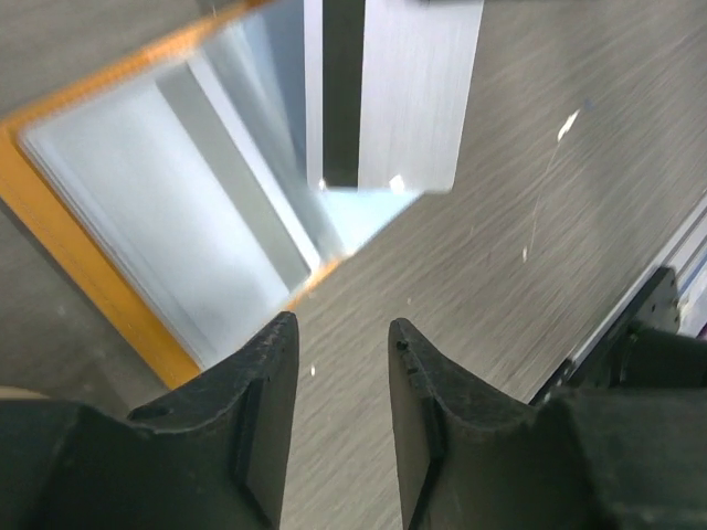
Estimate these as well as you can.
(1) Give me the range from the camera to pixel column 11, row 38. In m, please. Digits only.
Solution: 0.131
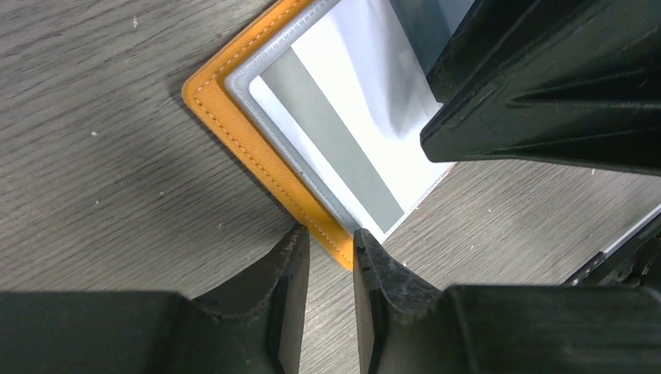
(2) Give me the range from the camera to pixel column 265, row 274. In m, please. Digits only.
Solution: 0.091
